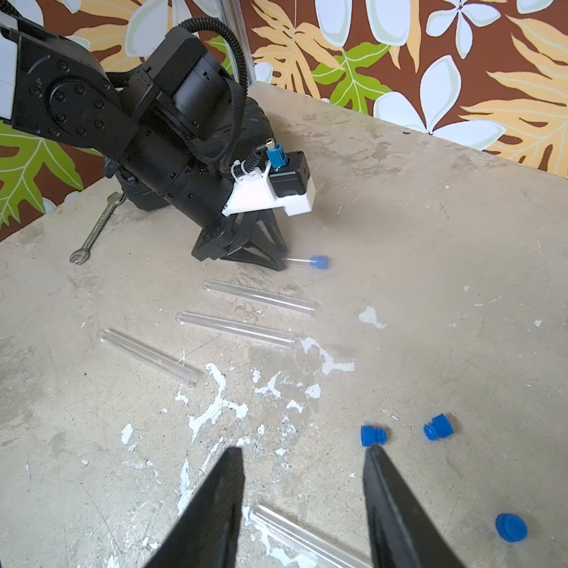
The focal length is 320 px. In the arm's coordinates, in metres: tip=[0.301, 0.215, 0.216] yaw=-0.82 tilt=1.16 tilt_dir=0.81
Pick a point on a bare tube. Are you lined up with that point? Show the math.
Bare tube: at (298, 304)
Where the gripper would land if it went straight down: (338, 528)
Error right in the image ~ -0.033 m
Error up in the image ~ 0.198 m
Image right, in the arm's axes = (cos(yaw), sin(yaw)) = (cos(-0.82), sin(-0.82)) = (0.682, -0.731)
Image up, in the arm's axes = (-sin(yaw), cos(yaw)) = (0.731, 0.682)
Move = error right * image right + error up * image up = -0.033 * (0.682, -0.731) + 0.198 * (0.731, 0.682) = (0.122, 0.159) m
Target = tip + move = (0.301, 0.215) + (0.122, 0.159) = (0.423, 0.374) m
Distance to move = sqrt(0.122**2 + 0.159**2) = 0.200 m
Lined up (within 0.02 m)? 0.200 >= 0.02, so no
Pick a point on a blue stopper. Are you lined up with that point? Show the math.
Blue stopper: at (509, 523)
Where the gripper would land if it went straight down: (338, 528)
Error right in the image ~ 0.121 m
Error up in the image ~ 0.001 m
Image right, in the arm's axes = (cos(yaw), sin(yaw)) = (cos(-0.82), sin(-0.82)) = (0.682, -0.731)
Image up, in the arm's axes = (-sin(yaw), cos(yaw)) = (0.731, 0.682)
Move = error right * image right + error up * image up = 0.121 * (0.682, -0.731) + 0.001 * (0.731, 0.682) = (0.083, -0.088) m
Target = tip + move = (0.301, 0.215) + (0.083, -0.088) = (0.384, 0.127) m
Distance to move = sqrt(0.083**2 + (-0.088)**2) = 0.121 m
Lined up (within 0.02 m)? 0.121 >= 0.02, so no
